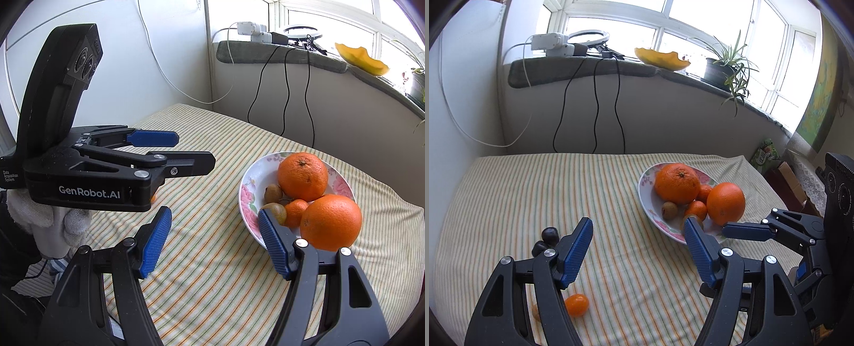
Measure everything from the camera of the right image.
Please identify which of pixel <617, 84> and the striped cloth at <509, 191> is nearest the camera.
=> striped cloth at <509, 191>
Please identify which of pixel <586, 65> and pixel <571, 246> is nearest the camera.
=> pixel <571, 246>
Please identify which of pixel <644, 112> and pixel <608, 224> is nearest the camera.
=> pixel <608, 224>
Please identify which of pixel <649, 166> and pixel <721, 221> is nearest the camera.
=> pixel <721, 221>
